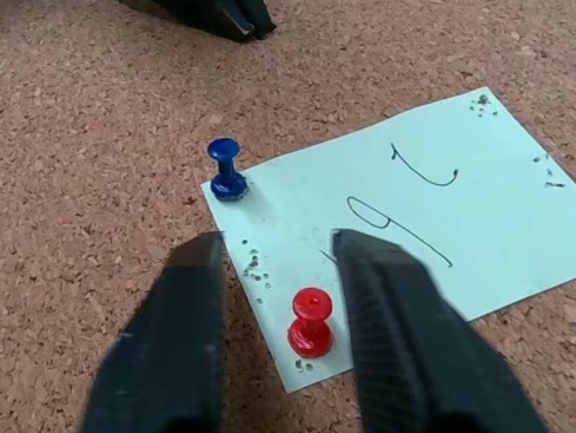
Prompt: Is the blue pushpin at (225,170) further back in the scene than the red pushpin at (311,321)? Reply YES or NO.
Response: YES

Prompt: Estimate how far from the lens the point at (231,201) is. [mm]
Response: 121 millimetres or so.

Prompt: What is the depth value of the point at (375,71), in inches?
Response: It's about 5.7 inches away.

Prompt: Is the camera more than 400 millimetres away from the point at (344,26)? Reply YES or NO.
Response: NO

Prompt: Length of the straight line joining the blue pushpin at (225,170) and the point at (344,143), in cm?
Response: That's roughly 3.2 centimetres.

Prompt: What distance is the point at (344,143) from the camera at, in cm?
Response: The point at (344,143) sits about 13.2 centimetres away.

